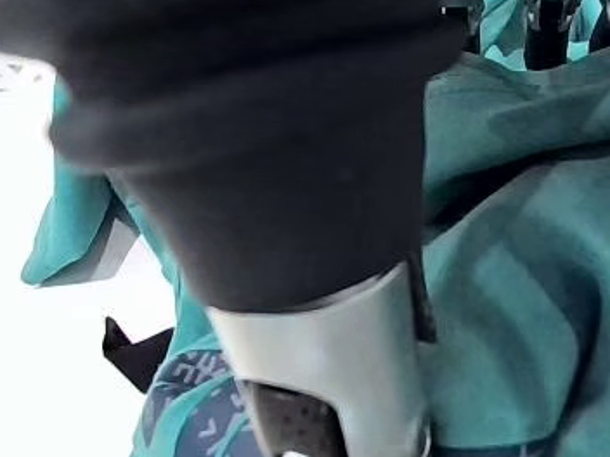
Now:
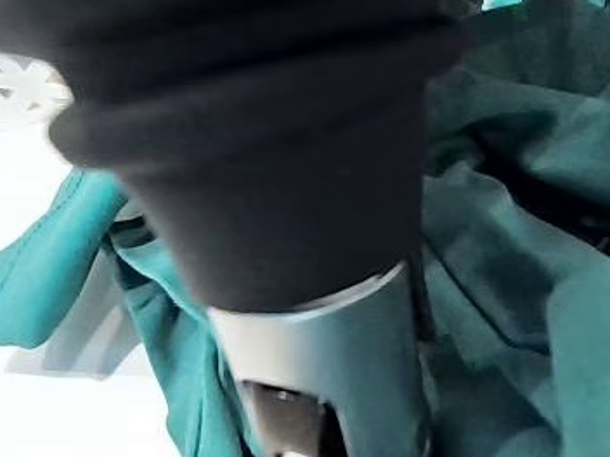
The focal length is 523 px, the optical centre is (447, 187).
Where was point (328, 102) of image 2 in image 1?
on the gripper
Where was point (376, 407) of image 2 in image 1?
on the gripper
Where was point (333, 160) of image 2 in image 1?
on the gripper
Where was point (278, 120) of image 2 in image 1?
on the gripper
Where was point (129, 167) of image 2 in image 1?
on the gripper
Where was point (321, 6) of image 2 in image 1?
on the gripper
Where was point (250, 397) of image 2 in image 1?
on the gripper
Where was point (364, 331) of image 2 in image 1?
on the gripper
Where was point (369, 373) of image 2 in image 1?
on the gripper
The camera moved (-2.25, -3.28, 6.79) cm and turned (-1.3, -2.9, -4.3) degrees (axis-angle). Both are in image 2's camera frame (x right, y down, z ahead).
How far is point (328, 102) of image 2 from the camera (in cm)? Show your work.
Same point in image 1: it moves with the camera, so can't triangulate
Estimated depth ≈ 5.1 cm
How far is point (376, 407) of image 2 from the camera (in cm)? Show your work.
Same point in image 1: it moves with the camera, so can't triangulate
Estimated depth ≈ 6.9 cm
